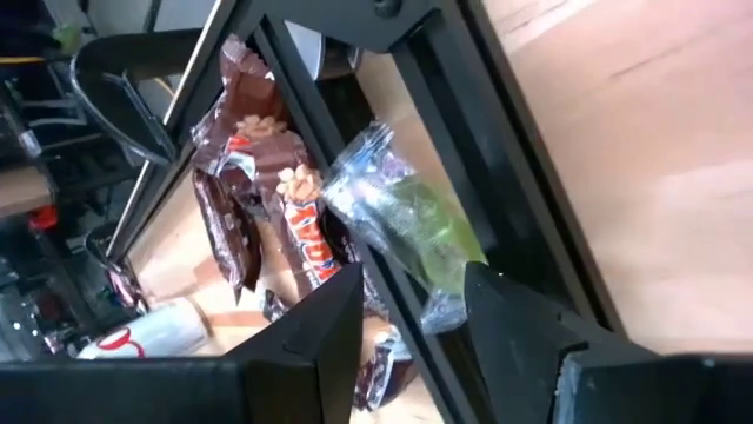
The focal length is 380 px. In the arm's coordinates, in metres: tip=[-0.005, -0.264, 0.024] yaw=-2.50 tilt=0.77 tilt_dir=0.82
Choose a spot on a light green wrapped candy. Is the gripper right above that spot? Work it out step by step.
Light green wrapped candy: pixel (406, 224)
Where the gripper would land: (456, 251)
Offset right in the image: about -0.016 m
Offset up in the image: about 0.005 m
Image right, in the arm's axes = (cos(yaw), sin(yaw)) = (cos(-2.50), sin(-2.50)) = (-0.801, -0.598)
Image up, in the arm's axes = (-sin(yaw), cos(yaw)) = (0.598, -0.801)
Move = offset right * image right + offset up * image up = -0.016 * (-0.801, -0.598) + 0.005 * (0.598, -0.801) = (0.016, 0.006) m
Goal = tip + move = (-0.005, -0.264) + (0.016, 0.006) = (0.011, -0.258) m
Distance to move = sqrt(0.016^2 + 0.006^2) = 0.017 m
Lined up (within 0.02 m)? 0.017 < 0.02, so yes
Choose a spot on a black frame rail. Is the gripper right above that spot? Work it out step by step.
Black frame rail: pixel (308, 104)
Where the gripper would land: (456, 251)
Offset right in the image: about -0.060 m
Offset up in the image: about 0.038 m
Image right, in the arm's axes = (cos(yaw), sin(yaw)) = (cos(-2.50), sin(-2.50)) = (-0.801, -0.598)
Image up, in the arm's axes = (-sin(yaw), cos(yaw)) = (0.598, -0.801)
Move = offset right * image right + offset up * image up = -0.060 * (-0.801, -0.598) + 0.038 * (0.598, -0.801) = (0.071, 0.005) m
Goal = tip + move = (-0.005, -0.264) + (0.071, 0.005) = (0.066, -0.259) m
Distance to move = sqrt(0.071^2 + 0.005^2) = 0.071 m
Lined up (within 0.02 m)? 0.071 >= 0.02, so no
